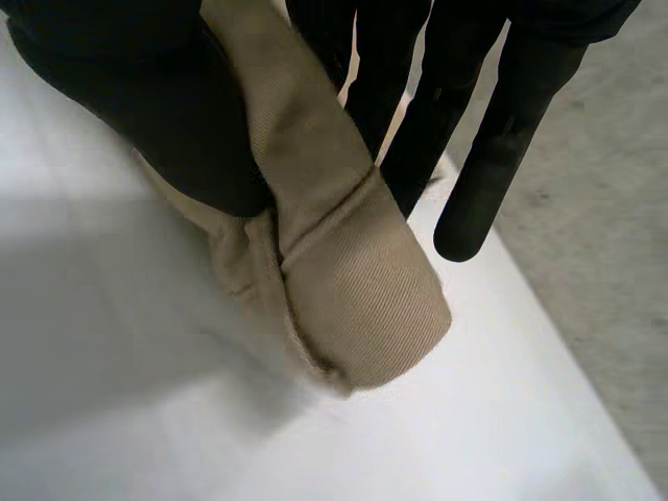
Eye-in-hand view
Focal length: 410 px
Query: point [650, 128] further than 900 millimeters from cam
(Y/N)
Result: N.
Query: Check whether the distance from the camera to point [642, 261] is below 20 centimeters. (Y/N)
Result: N.
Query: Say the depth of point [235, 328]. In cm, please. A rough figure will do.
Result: Roughly 16 centimeters.
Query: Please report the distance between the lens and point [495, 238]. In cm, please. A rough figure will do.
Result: Roughly 56 centimeters.
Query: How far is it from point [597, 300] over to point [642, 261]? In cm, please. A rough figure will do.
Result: Roughly 7 centimeters.
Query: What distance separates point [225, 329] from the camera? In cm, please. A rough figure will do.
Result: Roughly 15 centimeters.
